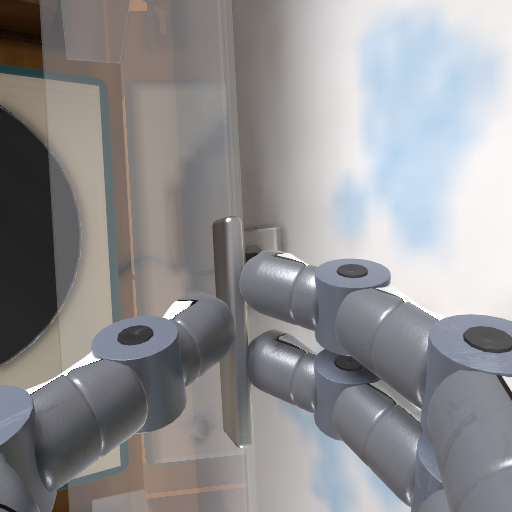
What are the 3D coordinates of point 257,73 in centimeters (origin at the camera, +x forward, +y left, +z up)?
(50.7, -0.2, 19.2)

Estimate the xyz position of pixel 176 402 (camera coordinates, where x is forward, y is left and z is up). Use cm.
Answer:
(10.4, 1.7, -3.2)

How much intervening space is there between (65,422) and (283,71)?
441mm

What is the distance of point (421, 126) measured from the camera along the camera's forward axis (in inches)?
13.09

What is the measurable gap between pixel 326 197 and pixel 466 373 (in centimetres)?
36.2

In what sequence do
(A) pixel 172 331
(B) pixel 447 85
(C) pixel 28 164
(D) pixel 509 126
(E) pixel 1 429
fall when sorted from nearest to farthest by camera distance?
1. (E) pixel 1 429
2. (A) pixel 172 331
3. (D) pixel 509 126
4. (B) pixel 447 85
5. (C) pixel 28 164

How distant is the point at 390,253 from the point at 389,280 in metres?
0.273

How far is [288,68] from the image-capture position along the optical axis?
46.0cm

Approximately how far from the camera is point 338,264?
108 mm

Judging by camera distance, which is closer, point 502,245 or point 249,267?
point 249,267

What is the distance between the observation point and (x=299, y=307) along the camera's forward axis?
0.106m

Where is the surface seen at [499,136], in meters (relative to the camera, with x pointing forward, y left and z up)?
(0.285, -0.144, 0.071)

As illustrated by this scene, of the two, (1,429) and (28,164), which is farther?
(28,164)

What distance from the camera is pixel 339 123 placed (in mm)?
403

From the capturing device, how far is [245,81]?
1.734ft

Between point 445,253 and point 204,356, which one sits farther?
point 445,253

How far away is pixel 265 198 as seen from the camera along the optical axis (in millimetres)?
506

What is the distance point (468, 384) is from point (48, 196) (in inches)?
18.64

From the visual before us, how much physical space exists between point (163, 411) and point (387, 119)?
31.3cm

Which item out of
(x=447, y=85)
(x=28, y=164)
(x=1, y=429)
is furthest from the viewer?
(x=28, y=164)

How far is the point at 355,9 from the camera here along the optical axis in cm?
38.0

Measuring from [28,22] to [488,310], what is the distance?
527 mm

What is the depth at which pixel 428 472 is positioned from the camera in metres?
0.081
